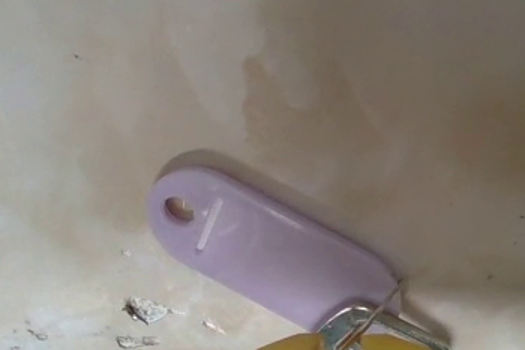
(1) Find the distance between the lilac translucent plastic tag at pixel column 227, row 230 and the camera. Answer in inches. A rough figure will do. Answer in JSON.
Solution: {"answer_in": 4}
